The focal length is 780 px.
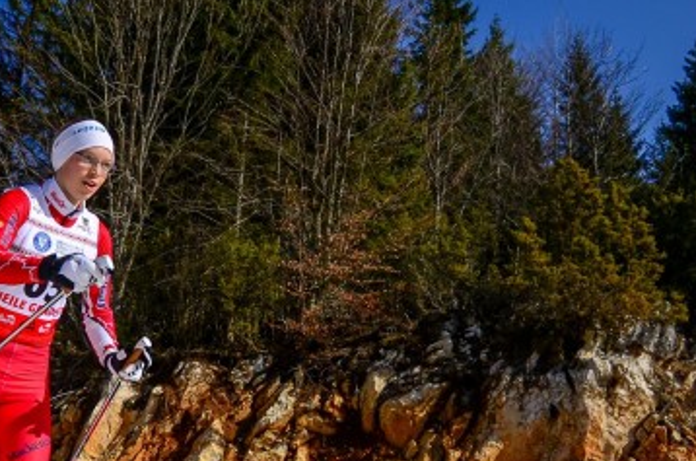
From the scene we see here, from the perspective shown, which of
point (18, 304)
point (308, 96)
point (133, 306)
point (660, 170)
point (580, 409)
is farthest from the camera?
point (660, 170)

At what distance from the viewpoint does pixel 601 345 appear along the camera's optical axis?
381 inches

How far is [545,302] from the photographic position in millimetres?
9891

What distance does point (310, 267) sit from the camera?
11.0 m

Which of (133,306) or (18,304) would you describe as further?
(133,306)

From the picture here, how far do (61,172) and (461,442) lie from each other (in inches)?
249

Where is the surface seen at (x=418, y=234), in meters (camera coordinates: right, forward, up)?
(1.05, 11.85, -0.07)

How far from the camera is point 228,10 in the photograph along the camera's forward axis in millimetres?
13460

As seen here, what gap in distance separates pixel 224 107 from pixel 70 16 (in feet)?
9.23

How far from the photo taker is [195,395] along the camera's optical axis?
10294 millimetres

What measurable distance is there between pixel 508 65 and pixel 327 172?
11.4 meters

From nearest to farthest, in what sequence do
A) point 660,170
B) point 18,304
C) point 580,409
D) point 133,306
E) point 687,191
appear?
point 18,304, point 580,409, point 133,306, point 687,191, point 660,170

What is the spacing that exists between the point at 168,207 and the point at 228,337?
2.67 m

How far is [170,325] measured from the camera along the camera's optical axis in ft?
36.4

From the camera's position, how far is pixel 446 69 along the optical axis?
15638 millimetres

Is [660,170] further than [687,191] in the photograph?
Yes

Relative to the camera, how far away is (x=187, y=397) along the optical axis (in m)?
10.2

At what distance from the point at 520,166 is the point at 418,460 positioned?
1244 cm

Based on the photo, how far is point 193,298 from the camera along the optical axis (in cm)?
1103

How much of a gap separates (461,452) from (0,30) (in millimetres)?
9908

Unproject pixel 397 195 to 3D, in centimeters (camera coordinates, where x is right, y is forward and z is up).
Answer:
(76, 1234, 54)

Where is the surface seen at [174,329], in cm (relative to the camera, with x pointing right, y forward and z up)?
(-253, 1105, -144)

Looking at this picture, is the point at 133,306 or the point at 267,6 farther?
the point at 267,6
